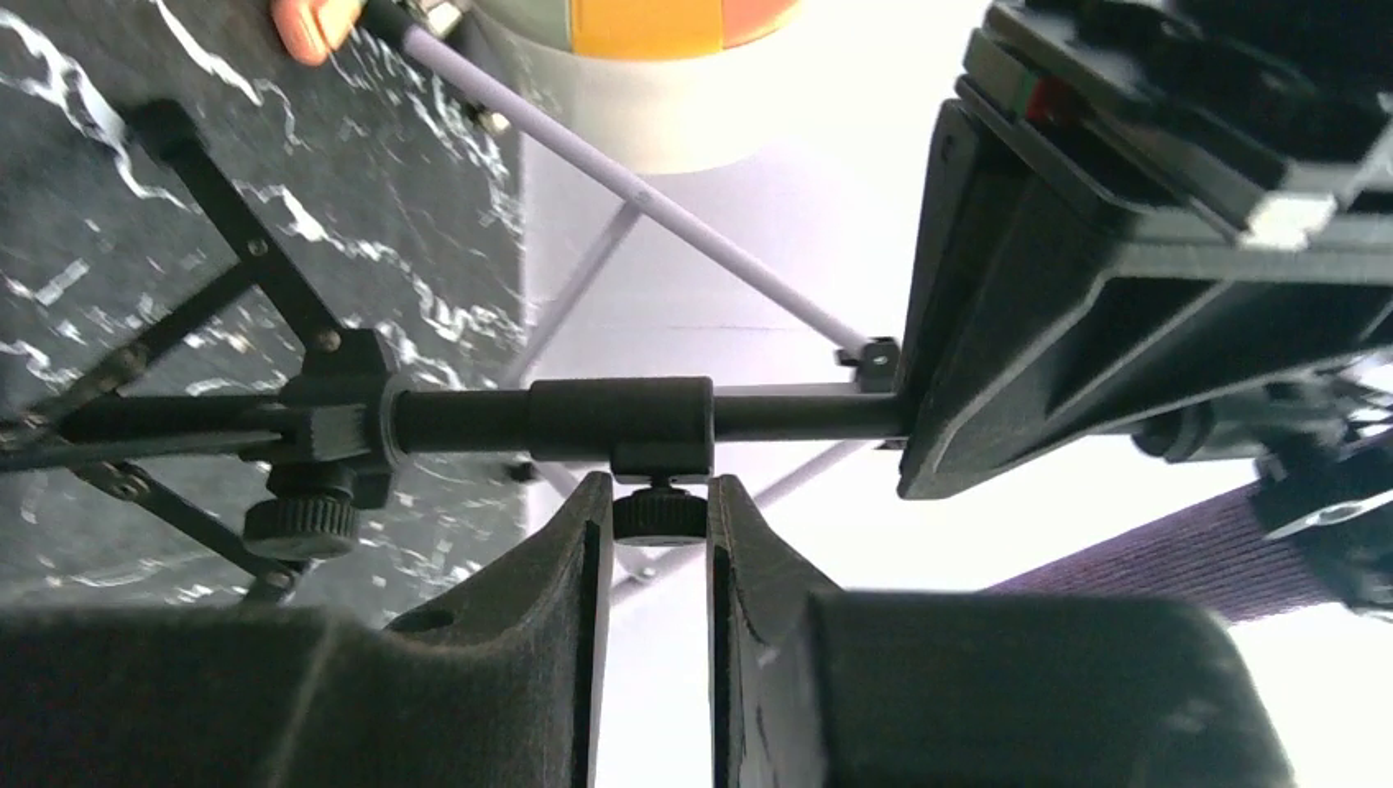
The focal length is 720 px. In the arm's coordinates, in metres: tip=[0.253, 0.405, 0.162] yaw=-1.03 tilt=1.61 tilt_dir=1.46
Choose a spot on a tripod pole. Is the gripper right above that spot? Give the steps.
Tripod pole: at (478, 417)
Spot straight below the gripper: (660, 485)
Error right in the picture ≈ -0.016 m
Error up in the picture ≈ 0.003 m
Picture right, in the arm's axes = (cos(yaw), sin(yaw)) = (cos(-1.03), sin(-1.03)) = (0.515, -0.857)
Picture up, in the arm's axes = (-sin(yaw), cos(yaw)) = (0.857, 0.515)
Move = error right × picture right + error up × picture up = -0.016 × (0.515, -0.857) + 0.003 × (0.857, 0.515) = (-0.006, 0.015) m
Target = tip + move = (0.253, 0.405) + (-0.006, 0.015) = (0.247, 0.420) m
Distance to move = √((-0.006)² + 0.015²) = 0.016 m
Lined up (within 0.02 m)? 0.016 < 0.02, so yes
